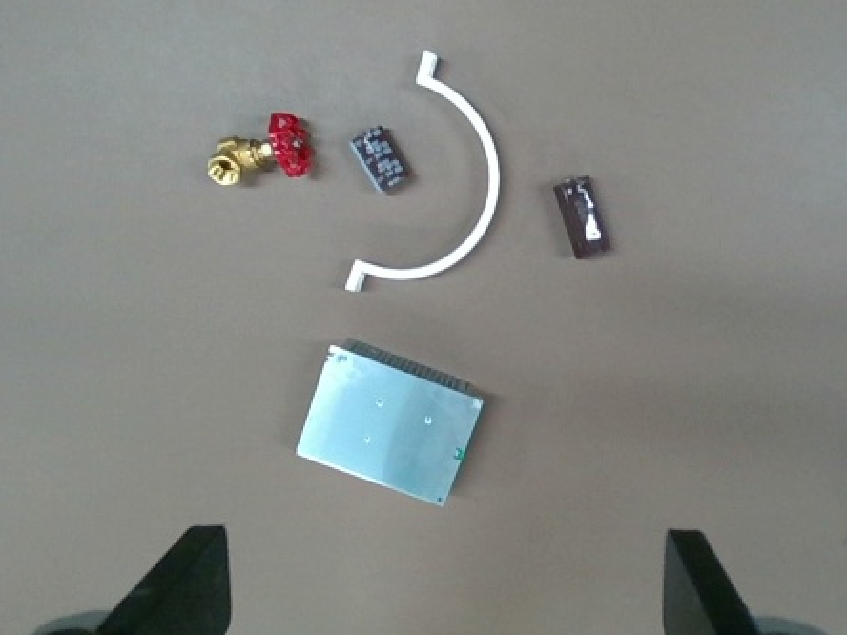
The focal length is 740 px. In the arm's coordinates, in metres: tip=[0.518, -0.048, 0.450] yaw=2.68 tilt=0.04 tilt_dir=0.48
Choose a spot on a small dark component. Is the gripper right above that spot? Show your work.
Small dark component: at (577, 201)
Going straight down, the gripper lands at: (494, 298)
Gap right in the picture ≈ 0.067 m
Gap up in the picture ≈ 0.079 m
Picture right, in the arm's axes = (cos(yaw), sin(yaw)) = (cos(2.68), sin(2.68)) = (-0.895, 0.445)
Picture up, in the arm's axes = (-sin(yaw), cos(yaw)) = (-0.445, -0.895)
Move = gap right × picture right + gap up × picture up = 0.067 × (-0.895, 0.445) + 0.079 × (-0.445, -0.895) = (-0.095, -0.041) m
Goal = tip + move = (0.518, -0.048) + (-0.095, -0.041) = (0.423, -0.089) m
Distance to move = √((-0.095)² + (-0.041)²) = 0.103 m
Lined up (within 0.02 m)? 0.103 ≥ 0.02, so no
